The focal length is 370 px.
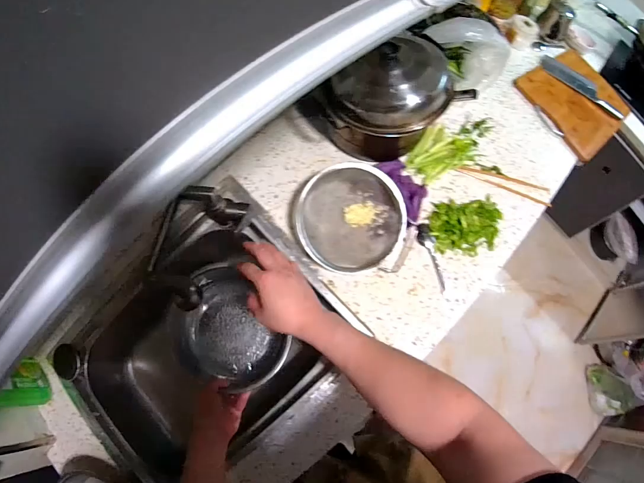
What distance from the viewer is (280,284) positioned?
19.06 inches

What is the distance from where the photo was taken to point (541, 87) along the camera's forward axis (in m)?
0.835

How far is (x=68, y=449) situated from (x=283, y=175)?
803mm

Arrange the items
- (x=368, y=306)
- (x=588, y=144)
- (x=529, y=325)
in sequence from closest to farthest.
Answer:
(x=368, y=306)
(x=588, y=144)
(x=529, y=325)

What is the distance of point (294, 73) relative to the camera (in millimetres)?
154

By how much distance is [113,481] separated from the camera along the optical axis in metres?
0.557

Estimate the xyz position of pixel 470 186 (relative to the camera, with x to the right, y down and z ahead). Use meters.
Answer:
(0.324, -0.122, 0.749)

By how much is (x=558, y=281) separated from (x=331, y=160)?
4.326 feet

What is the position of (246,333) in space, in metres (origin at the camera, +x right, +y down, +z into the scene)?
(-0.141, 0.170, 0.655)

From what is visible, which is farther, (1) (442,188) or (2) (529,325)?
(2) (529,325)

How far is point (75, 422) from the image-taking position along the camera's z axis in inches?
23.75

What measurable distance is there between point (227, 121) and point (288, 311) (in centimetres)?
34.4

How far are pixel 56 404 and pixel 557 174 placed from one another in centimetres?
132.2

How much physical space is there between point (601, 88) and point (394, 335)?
1.012 metres

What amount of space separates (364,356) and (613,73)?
1263mm

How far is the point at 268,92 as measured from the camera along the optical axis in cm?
15.0

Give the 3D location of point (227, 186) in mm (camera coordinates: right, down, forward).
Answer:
(-206, -120, 767)

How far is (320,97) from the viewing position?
0.668m

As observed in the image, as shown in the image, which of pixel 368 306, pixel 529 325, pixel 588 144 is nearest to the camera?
pixel 368 306

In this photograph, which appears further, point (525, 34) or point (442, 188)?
point (525, 34)

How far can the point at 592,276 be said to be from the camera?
1.395 metres

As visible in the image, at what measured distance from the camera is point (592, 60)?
872mm

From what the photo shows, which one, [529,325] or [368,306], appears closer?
[368,306]
